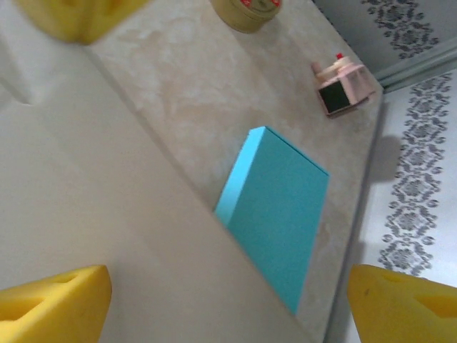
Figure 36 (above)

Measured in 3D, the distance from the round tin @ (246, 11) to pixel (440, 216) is 39 cm.
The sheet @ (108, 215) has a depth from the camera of 10 cm.
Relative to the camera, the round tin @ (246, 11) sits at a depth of 36 cm.
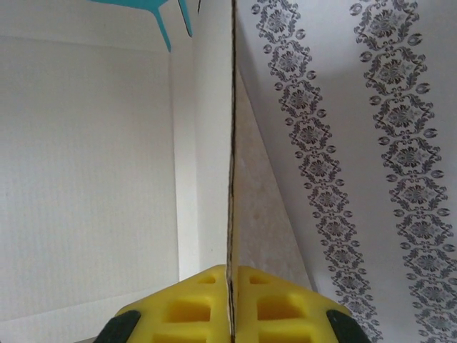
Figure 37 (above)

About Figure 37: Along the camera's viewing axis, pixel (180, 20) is 20 cm out.
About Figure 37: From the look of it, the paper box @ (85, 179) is 20 cm from the camera.
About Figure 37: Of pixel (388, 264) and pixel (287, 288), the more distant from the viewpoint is pixel (388, 264).
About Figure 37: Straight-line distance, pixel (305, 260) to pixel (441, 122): 34 cm.
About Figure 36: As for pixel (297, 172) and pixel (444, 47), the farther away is pixel (444, 47).
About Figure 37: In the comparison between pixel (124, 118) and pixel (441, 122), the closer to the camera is pixel (124, 118).
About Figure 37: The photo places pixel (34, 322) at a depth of 19 cm.
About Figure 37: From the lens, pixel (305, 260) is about 56 cm away.
